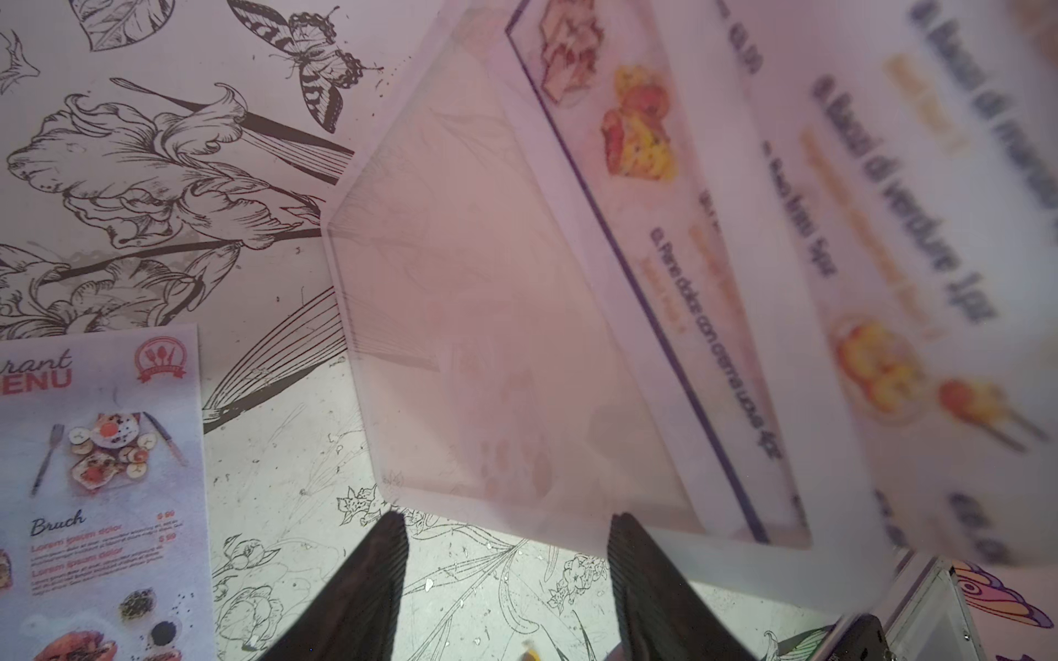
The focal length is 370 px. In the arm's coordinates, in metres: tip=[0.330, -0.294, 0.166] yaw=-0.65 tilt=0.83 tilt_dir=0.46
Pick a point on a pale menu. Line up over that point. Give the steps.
Pale menu: pixel (97, 485)
Going straight down, the gripper lands at: (401, 472)
Error right in the image ≈ -0.138 m
Error up in the image ≈ 0.000 m
Image right, in the arm's axes = (cos(yaw), sin(yaw)) = (cos(-0.65), sin(-0.65)) = (0.796, -0.605)
Image up, in the arm's axes = (-sin(yaw), cos(yaw)) = (0.605, 0.796)
Move = error right × image right + error up × image up = -0.138 × (0.796, -0.605) + 0.000 × (0.605, 0.796) = (-0.110, 0.083) m
New position = tip + move = (0.330, -0.294) + (-0.110, 0.083) = (0.220, -0.211) m
Distance to move = √((-0.110)² + 0.083²) = 0.138 m
Already lined up (within 0.02 m)? 0.138 ≥ 0.02, so no
